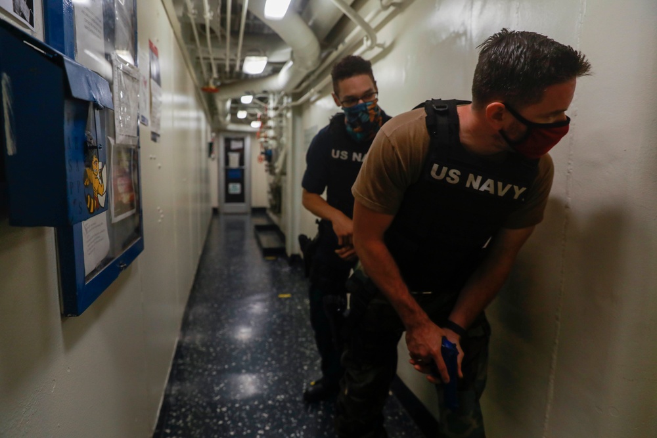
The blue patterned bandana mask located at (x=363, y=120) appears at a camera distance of 1.7 m.
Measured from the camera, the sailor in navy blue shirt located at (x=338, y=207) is 1.9 m away.
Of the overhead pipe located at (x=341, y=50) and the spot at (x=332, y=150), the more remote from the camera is the overhead pipe located at (x=341, y=50).
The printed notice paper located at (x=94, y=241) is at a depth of 1.1 m.
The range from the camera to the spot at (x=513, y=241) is 1.3 m.
